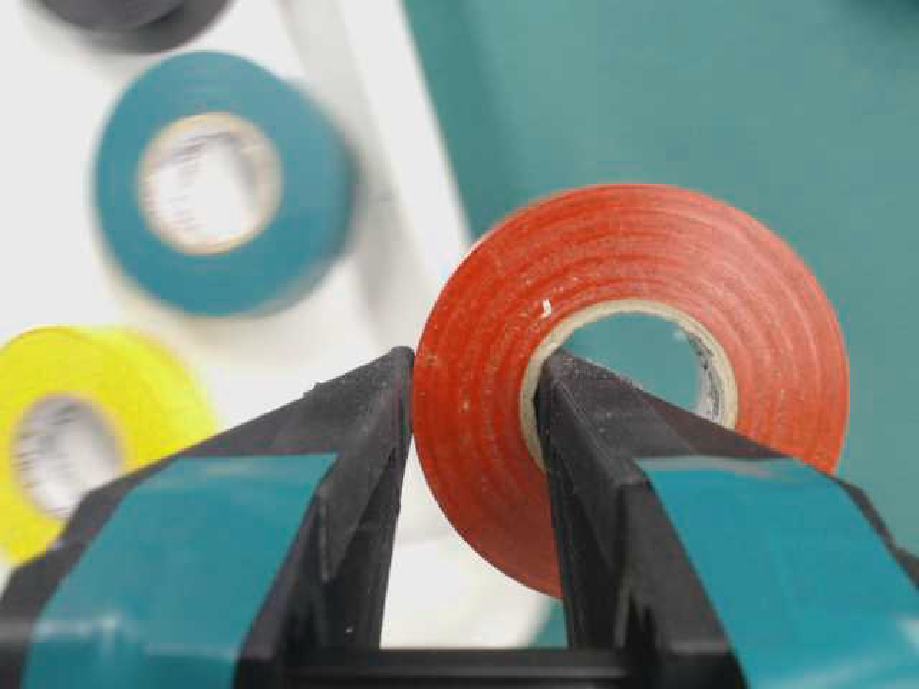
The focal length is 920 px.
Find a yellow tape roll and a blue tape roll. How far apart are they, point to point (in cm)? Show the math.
Yellow tape roll: pixel (101, 402), depth ≈ 25.0 cm
Blue tape roll: pixel (260, 273), depth ≈ 23.8 cm
Difference in the image plane ≈ 5.8 cm
Depth difference = 25.0 − 23.8 = 1.2 cm
Distance = √(difference in the image plane² + depth difference²) = √(5.8² + 1.2²) = 5.9 cm
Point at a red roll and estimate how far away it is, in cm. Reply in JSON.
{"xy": [668, 251], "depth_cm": 14.6}
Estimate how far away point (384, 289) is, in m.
0.249
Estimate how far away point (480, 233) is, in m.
0.244
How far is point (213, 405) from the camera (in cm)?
26.2
